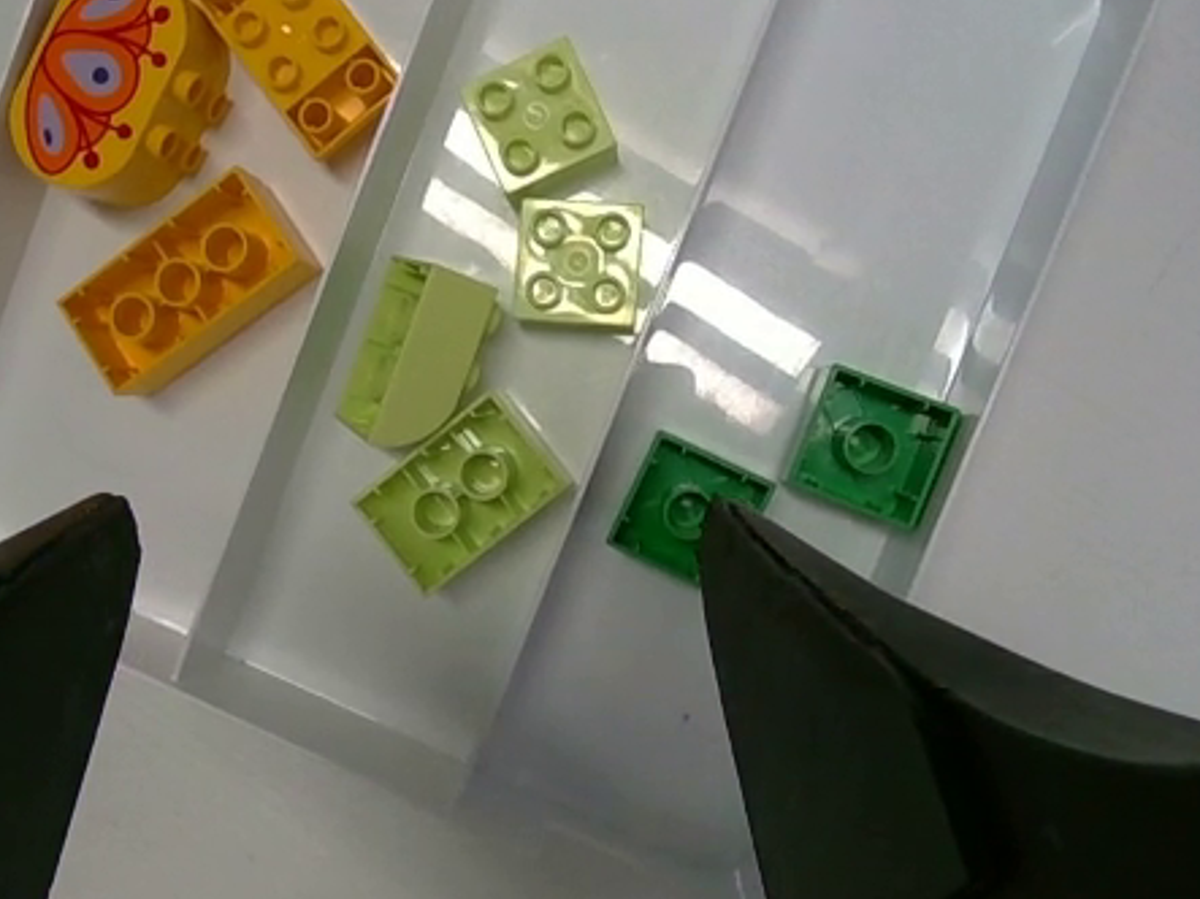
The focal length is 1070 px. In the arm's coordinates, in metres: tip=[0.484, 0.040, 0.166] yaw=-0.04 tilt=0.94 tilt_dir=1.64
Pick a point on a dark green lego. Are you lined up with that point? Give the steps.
Dark green lego: pixel (681, 477)
Going straight down, the gripper lands at: (509, 494)
Gap right in the image ≈ 0.044 m
Gap up in the image ≈ 0.004 m
Image right, in the arm's axes = (cos(yaw), sin(yaw)) = (cos(-0.04), sin(-0.04)) = (0.999, -0.040)
Image up, in the arm's axes = (-sin(yaw), cos(yaw)) = (0.040, 0.999)
Move = gap right × image right + gap up × image up = 0.044 × (0.999, -0.040) + 0.004 × (0.040, 0.999) = (0.044, 0.002) m
New position = tip + move = (0.484, 0.040) + (0.044, 0.002) = (0.528, 0.042) m
Distance to move = √(0.044² + 0.002²) = 0.044 m
Lined up (within 0.02 m)? 0.044 ≥ 0.02, so no
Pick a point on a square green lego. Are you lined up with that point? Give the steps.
Square green lego: pixel (534, 106)
Going straight down, the gripper lands at: (509, 494)
Gap right in the image ≈ 0.007 m
Gap up in the image ≈ 0.098 m
Image right, in the arm's axes = (cos(yaw), sin(yaw)) = (cos(-0.04), sin(-0.04)) = (0.999, -0.040)
Image up, in the arm's axes = (-sin(yaw), cos(yaw)) = (0.040, 0.999)
Move = gap right × image right + gap up × image up = 0.007 × (0.999, -0.040) + 0.098 × (0.040, 0.999) = (0.011, 0.098) m
New position = tip + move = (0.484, 0.040) + (0.011, 0.098) = (0.495, 0.138) m
Distance to move = √(0.011² + 0.098²) = 0.099 m
Lined up (within 0.02 m)? 0.099 ≥ 0.02, so no
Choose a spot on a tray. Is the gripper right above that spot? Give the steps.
Tray: pixel (860, 66)
Going straight down, the gripper lands at: (509, 494)
Gap right in the image ≈ 0.092 m
Gap up in the image ≈ 0.113 m
Image right, in the arm's axes = (cos(yaw), sin(yaw)) = (cos(-0.04), sin(-0.04)) = (0.999, -0.040)
Image up, in the arm's axes = (-sin(yaw), cos(yaw)) = (0.040, 0.999)
Move = gap right × image right + gap up × image up = 0.092 × (0.999, -0.040) + 0.113 × (0.040, 0.999) = (0.096, 0.109) m
New position = tip + move = (0.484, 0.040) + (0.096, 0.109) = (0.580, 0.149) m
Distance to move = √(0.096² + 0.109²) = 0.145 m
Lined up (within 0.02 m)? 0.145 ≥ 0.02, so no
